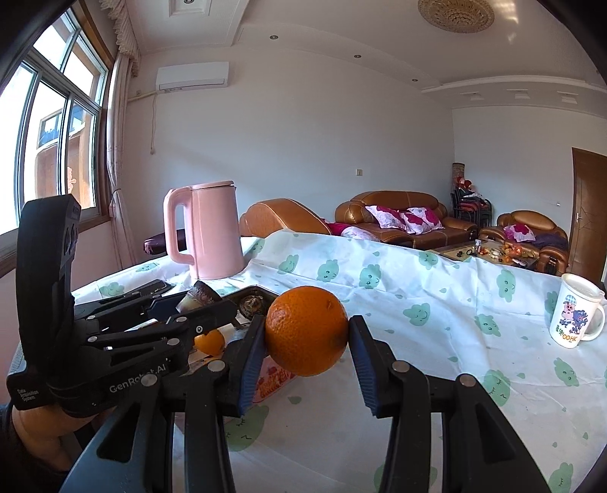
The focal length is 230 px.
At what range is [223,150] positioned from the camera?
216.4cm

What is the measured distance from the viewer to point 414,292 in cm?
39.7

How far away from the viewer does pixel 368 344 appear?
89 millimetres

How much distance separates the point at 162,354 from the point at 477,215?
4262mm

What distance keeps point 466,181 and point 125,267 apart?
5.126 metres

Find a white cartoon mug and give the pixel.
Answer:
(577,315)

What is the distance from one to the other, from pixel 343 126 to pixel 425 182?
5.883ft

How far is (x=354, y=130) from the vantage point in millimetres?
2716

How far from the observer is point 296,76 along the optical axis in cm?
219.4

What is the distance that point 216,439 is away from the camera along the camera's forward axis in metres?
0.045

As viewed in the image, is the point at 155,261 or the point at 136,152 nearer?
the point at 155,261

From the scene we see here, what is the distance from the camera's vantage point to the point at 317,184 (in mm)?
2710

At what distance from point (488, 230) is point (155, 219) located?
13.980ft

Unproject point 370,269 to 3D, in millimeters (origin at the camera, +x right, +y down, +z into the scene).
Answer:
(127, 16, 455)

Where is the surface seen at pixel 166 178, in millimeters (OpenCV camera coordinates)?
(-1442, -858, 1978)

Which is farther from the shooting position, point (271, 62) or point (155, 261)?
point (271, 62)

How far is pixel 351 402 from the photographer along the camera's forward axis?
19.3 cm

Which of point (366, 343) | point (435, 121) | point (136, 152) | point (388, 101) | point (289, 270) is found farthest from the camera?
point (435, 121)
